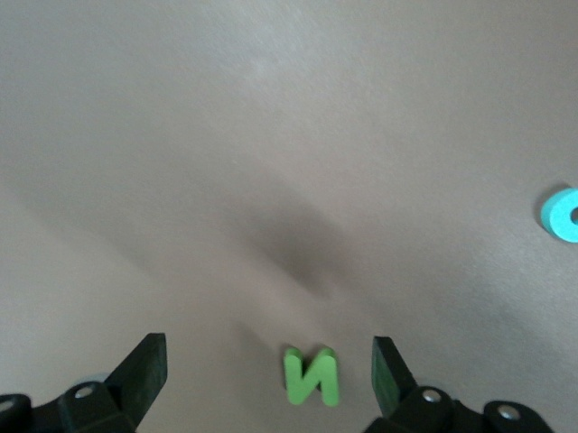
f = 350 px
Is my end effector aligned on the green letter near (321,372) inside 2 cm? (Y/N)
N
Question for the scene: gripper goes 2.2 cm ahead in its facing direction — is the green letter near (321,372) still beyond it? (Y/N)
Y
